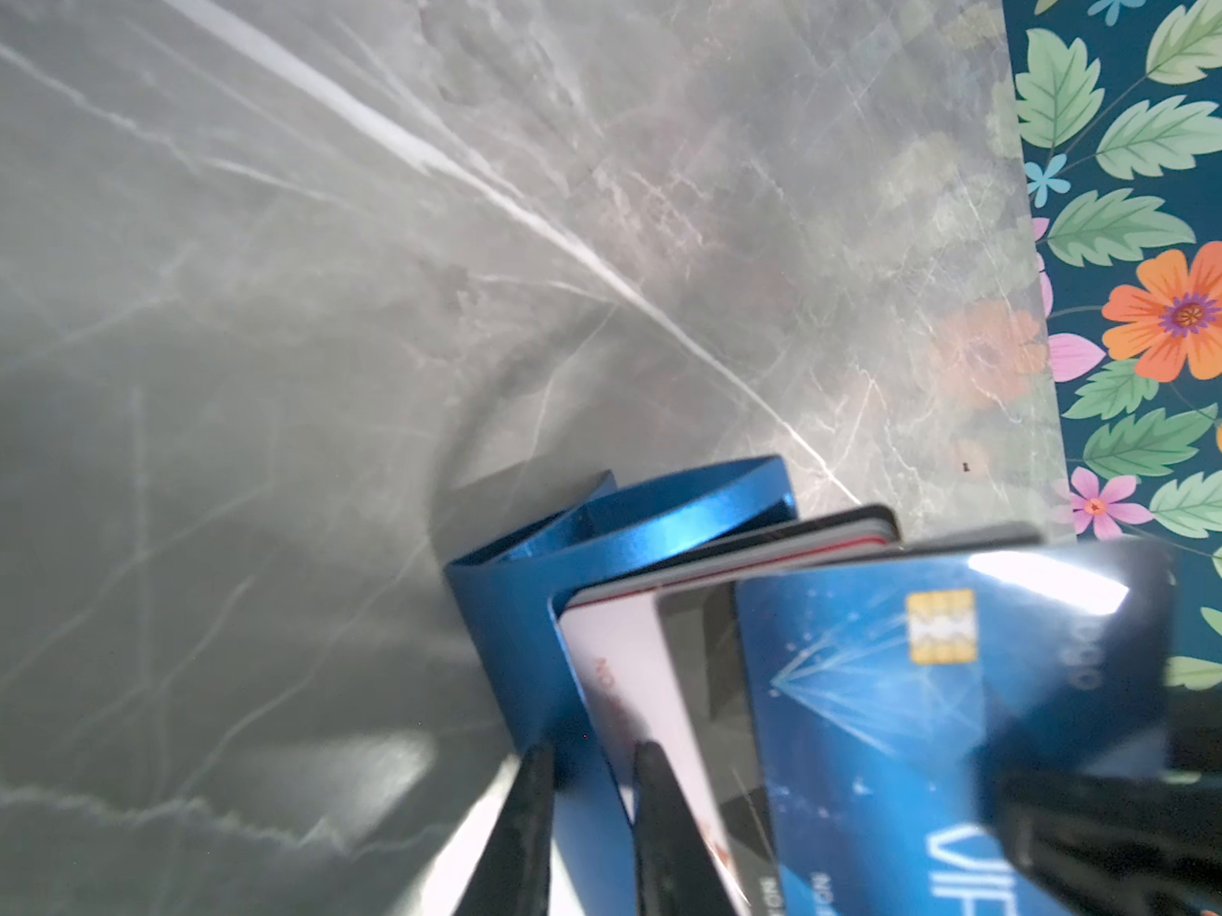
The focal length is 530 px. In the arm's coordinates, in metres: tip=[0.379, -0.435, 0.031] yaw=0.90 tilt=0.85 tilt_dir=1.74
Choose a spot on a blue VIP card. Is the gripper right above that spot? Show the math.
Blue VIP card: pixel (870, 733)
Where the gripper would land: (595, 777)
Offset right in the image: about 0.019 m
Offset up in the image: about 0.014 m
Image right, in the arm's axes = (cos(yaw), sin(yaw)) = (cos(0.90), sin(0.90)) = (0.622, 0.783)
Image up, in the arm's axes = (-sin(yaw), cos(yaw)) = (-0.783, 0.622)
Move = offset right * image right + offset up * image up = 0.019 * (0.622, 0.783) + 0.014 * (-0.783, 0.622) = (0.001, 0.024) m
New position = tip + move = (0.379, -0.435) + (0.001, 0.024) = (0.380, -0.411) m
Distance to move = sqrt(0.001^2 + 0.024^2) = 0.024 m
Lined up (within 0.02 m)? 0.024 >= 0.02, so no
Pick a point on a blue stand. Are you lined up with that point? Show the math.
Blue stand: pixel (509, 616)
Where the gripper would land: (595, 777)
Offset right in the image: about -0.017 m
Offset up in the image: about 0.028 m
Image right, in the arm's axes = (cos(yaw), sin(yaw)) = (cos(0.90), sin(0.90)) = (0.622, 0.783)
Image up, in the arm's axes = (-sin(yaw), cos(yaw)) = (-0.783, 0.622)
Move = offset right * image right + offset up * image up = -0.017 * (0.622, 0.783) + 0.028 * (-0.783, 0.622) = (-0.032, 0.004) m
New position = tip + move = (0.379, -0.435) + (-0.032, 0.004) = (0.347, -0.431) m
Distance to move = sqrt((-0.032)^2 + 0.004^2) = 0.032 m
Lined up (within 0.02 m)? 0.032 >= 0.02, so no
